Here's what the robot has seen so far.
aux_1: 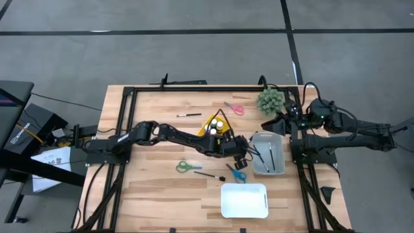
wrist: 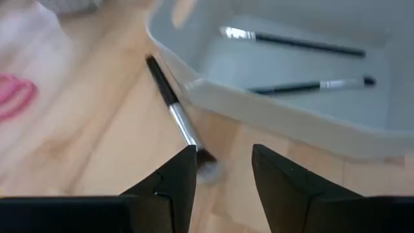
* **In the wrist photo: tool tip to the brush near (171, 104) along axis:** 0.088 metres
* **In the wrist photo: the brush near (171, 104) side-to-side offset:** 0.044 metres to the left
